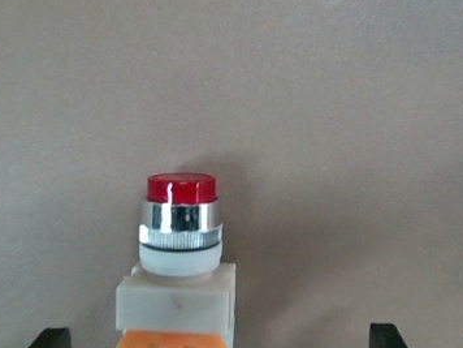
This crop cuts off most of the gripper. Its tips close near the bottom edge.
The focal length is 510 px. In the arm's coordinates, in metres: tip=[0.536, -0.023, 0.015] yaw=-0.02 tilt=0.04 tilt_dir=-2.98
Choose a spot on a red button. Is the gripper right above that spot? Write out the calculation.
Red button: at (178, 284)
Where the gripper would land: (223, 337)
Error right in the picture ≈ -0.014 m
Error up in the picture ≈ 0.017 m
Picture right, in the arm's axes = (cos(yaw), sin(yaw)) = (cos(-0.02), sin(-0.02)) = (1.000, -0.020)
Picture up, in the arm's axes = (-sin(yaw), cos(yaw)) = (0.020, 1.000)
Move = error right * picture right + error up * picture up = -0.014 * (1.000, -0.020) + 0.017 * (0.020, 1.000) = (-0.014, 0.017) m
Target = tip + move = (0.536, -0.023) + (-0.014, 0.017) = (0.522, -0.006) m
Length of the move = sqrt((-0.014)^2 + 0.017^2) = 0.022 m
Lined up (within 0.02 m)? 0.022 >= 0.02, so no
